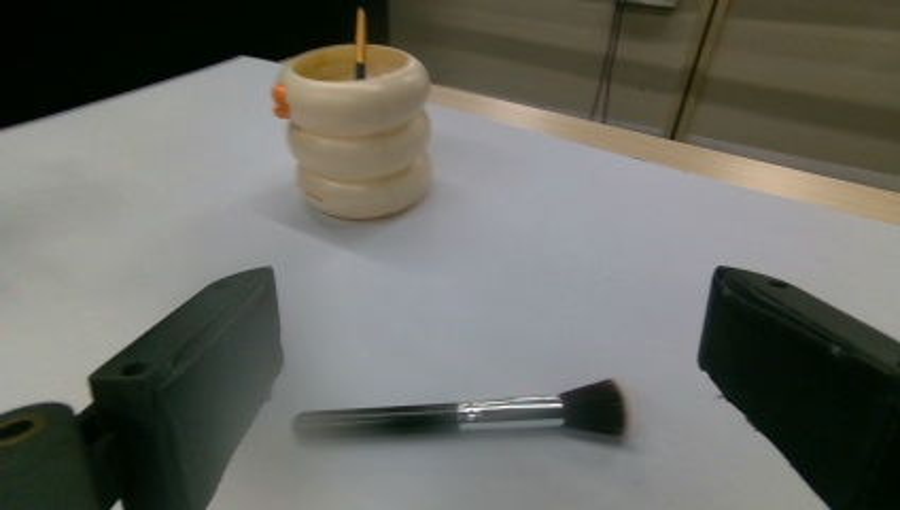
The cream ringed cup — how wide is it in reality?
Approximately 9.6 cm
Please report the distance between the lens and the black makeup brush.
Approximately 20.4 cm
